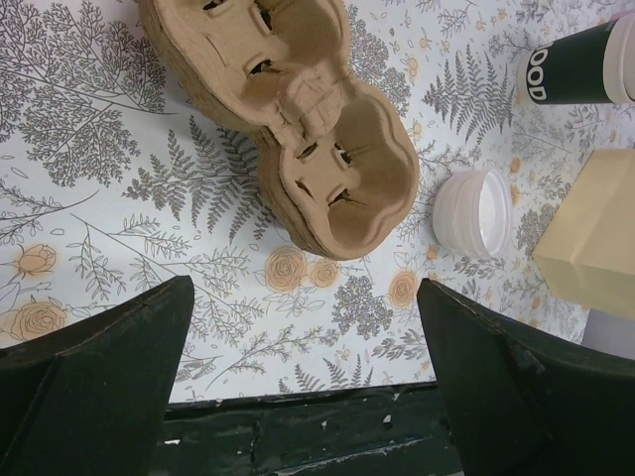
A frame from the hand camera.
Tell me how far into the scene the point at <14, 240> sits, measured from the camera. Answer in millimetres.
226 millimetres or so.
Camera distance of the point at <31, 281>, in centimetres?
Maybe 23.4 centimetres.
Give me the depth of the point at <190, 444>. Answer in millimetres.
I'd say 312 millimetres.
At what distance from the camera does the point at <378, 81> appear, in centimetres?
Somewhere near 34.8 centimetres.
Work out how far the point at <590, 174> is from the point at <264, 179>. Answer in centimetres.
The distance is about 54.9 centimetres.
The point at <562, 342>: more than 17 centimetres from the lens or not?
No.
